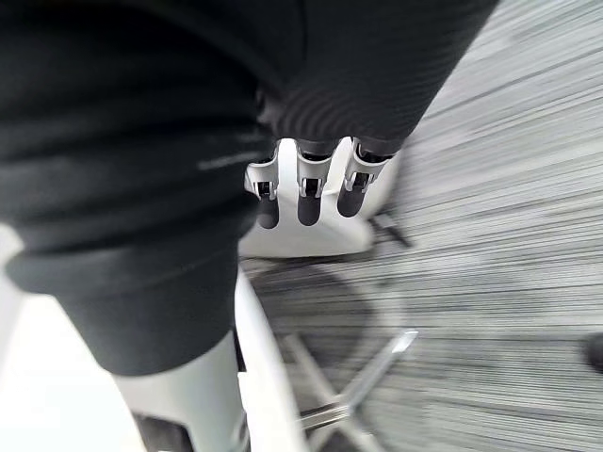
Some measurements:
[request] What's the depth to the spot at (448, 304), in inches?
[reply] 23.7
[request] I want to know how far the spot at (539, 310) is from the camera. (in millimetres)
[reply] 503
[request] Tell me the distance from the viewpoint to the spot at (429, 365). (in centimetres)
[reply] 59.9
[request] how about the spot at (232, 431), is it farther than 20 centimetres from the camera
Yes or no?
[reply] No.
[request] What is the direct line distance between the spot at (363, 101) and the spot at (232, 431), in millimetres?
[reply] 94
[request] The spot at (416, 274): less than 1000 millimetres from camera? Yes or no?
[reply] Yes.
